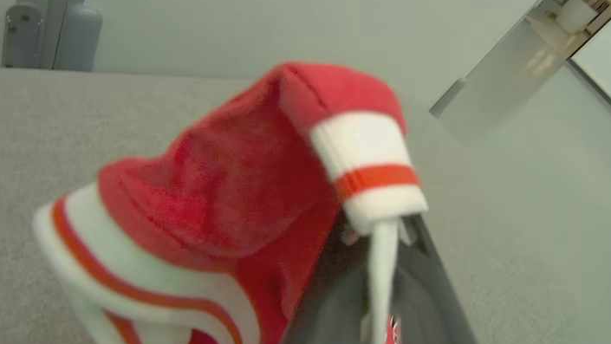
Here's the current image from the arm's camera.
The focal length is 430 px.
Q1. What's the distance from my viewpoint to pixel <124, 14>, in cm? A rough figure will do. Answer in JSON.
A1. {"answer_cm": 61}

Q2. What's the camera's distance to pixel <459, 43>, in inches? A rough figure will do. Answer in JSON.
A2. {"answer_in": 41}

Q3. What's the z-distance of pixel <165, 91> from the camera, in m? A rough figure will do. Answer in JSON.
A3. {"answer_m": 0.34}

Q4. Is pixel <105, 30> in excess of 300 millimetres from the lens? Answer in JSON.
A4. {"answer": true}

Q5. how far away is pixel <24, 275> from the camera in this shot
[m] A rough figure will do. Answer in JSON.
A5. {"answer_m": 0.20}

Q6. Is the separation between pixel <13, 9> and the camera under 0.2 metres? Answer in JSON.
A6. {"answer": false}

